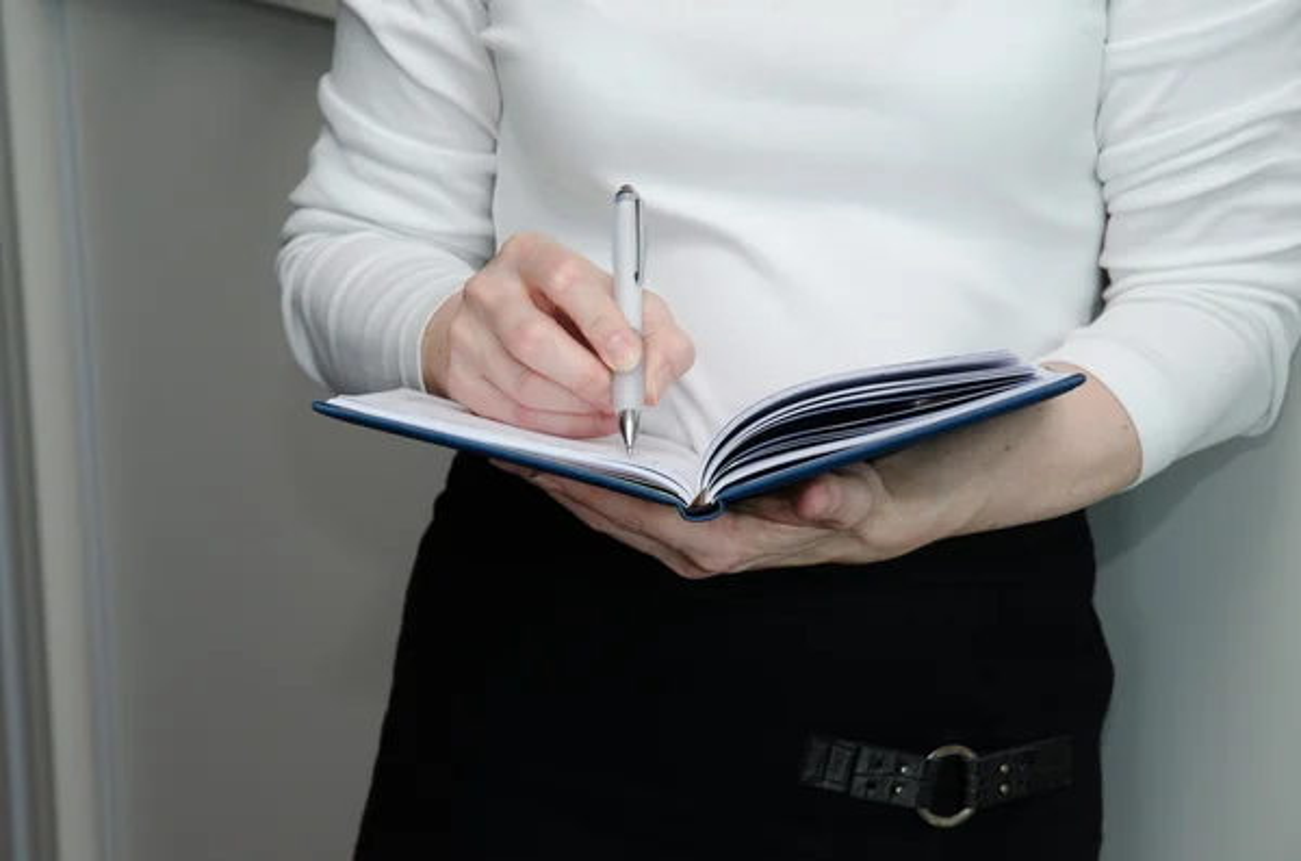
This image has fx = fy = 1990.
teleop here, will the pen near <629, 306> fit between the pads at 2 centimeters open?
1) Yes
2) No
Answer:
1
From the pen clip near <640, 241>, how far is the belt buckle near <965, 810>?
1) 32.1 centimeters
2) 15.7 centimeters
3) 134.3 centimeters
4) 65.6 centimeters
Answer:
1
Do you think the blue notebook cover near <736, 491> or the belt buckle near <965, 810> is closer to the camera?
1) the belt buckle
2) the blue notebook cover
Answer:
2
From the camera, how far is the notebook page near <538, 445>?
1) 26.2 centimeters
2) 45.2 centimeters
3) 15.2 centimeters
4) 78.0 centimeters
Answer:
4
